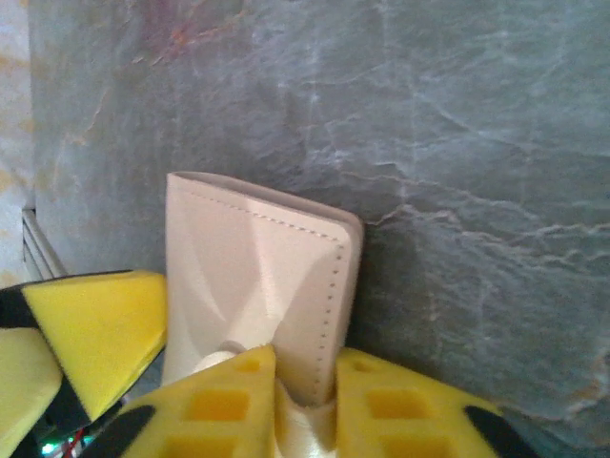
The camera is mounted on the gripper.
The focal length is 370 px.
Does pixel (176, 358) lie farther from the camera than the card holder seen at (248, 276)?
yes

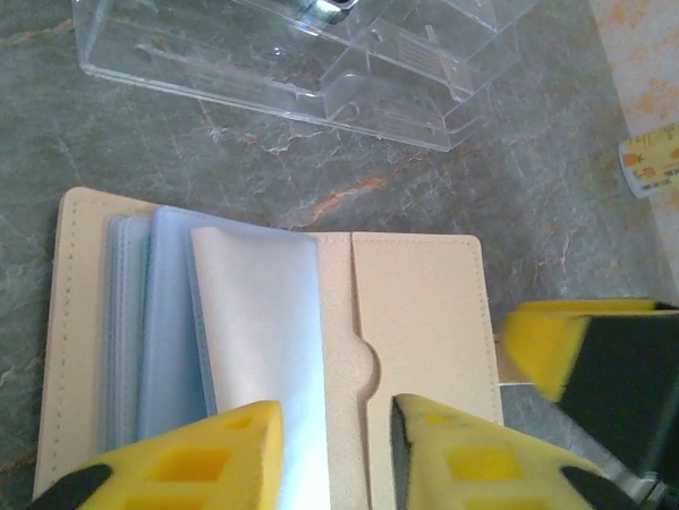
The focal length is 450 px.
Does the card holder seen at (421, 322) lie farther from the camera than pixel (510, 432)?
yes

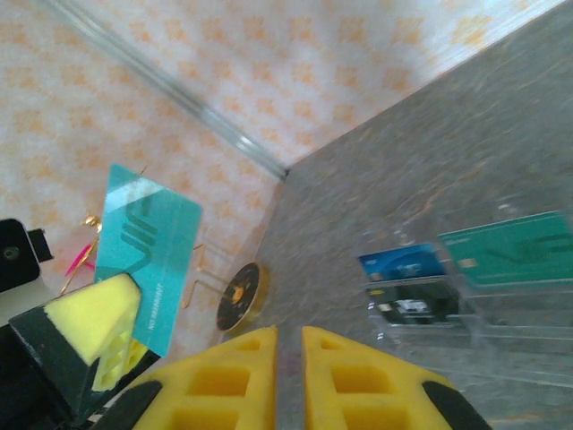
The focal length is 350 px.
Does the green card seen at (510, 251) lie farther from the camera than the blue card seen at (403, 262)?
no

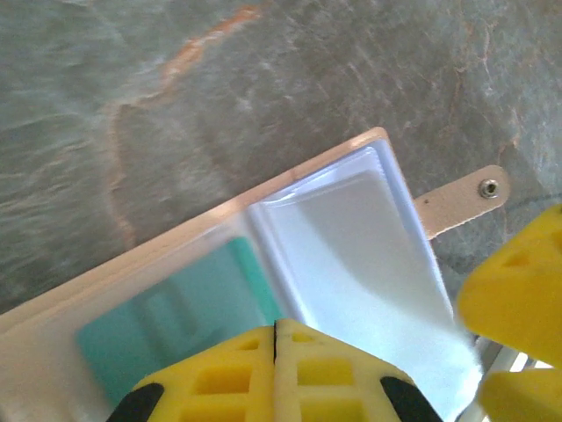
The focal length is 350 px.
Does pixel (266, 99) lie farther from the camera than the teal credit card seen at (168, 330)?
yes

